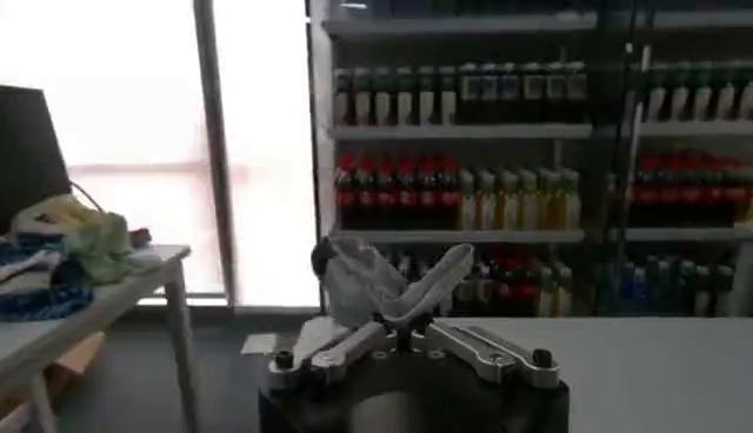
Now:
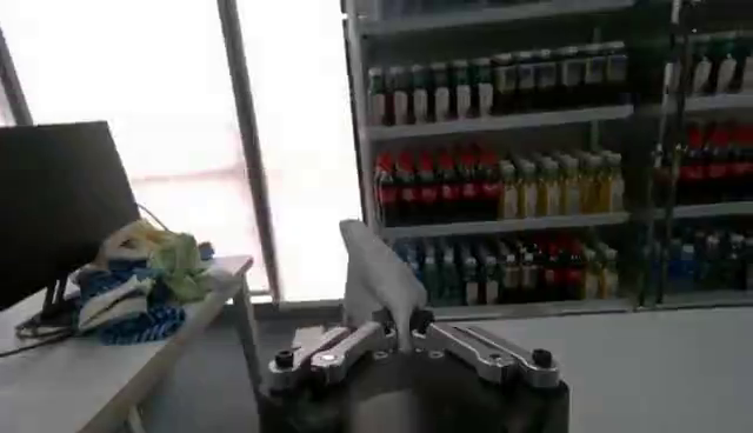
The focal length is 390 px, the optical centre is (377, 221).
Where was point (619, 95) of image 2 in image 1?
[580, 115]
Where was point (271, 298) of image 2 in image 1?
[226, 301]
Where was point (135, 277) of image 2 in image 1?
[44, 251]
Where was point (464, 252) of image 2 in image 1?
[420, 261]
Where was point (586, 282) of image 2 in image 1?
[540, 300]
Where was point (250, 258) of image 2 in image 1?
[187, 247]
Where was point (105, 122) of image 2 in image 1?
[40, 92]
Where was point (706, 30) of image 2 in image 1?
[659, 59]
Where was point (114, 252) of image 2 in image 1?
[27, 225]
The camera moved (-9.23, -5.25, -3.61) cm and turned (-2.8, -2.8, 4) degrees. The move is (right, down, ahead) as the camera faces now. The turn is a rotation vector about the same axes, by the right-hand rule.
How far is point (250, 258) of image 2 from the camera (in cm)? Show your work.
Match in image 1: (187, 247)
Lens distortion: small
Without the rotation = (187, 247) rotated by (2.8, 2.8, -4) degrees = (212, 240)
Disparity in x = 212 - 250 = -38 px
Pixels from centre = 212 - 377 = -165 px
Depth = (focal length * move right - pixels from centre * move ahead) / disparity = (390 * (-9.23) - (-165) * (-3.61)) / (-38) = (-3599.7 - 595.65) / (-38) = -4195.35 / (-38) = 110.4 cm
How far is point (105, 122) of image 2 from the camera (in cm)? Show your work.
Match in image 1: (40, 92)
Lens distortion: small
Without the rotation = (40, 92) rotated by (2.8, 2.8, -4) degrees = (59, 99)
Disparity in x = 59 - 105 = -46 px
Pixels from centre = 59 - 377 = -318 px
Depth = (focal length * move right - pixels from centre * move ahead) / disparity = (390 * (-9.23) - (-318) * (-3.61)) / (-46) = (-3599.7 - 1147.98) / (-46) = -4747.68 / (-46) = 103.2 cm
